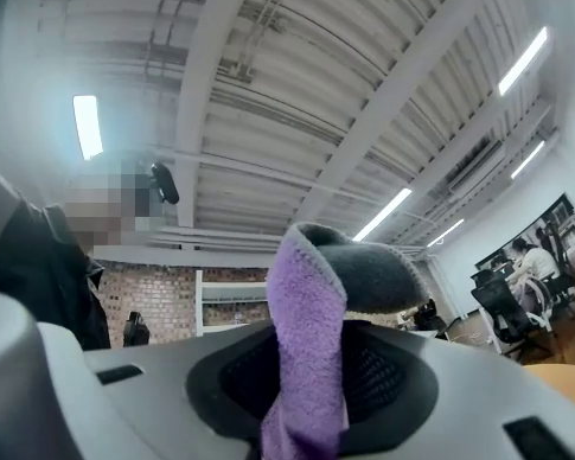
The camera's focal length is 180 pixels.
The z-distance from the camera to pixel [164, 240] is 210.3 cm.
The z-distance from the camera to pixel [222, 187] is 218.5 cm.
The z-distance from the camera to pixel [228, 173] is 203.5 cm.
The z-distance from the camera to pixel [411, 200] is 264.2 cm.
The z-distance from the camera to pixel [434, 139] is 187.8 cm.
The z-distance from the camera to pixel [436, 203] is 310.4 cm.
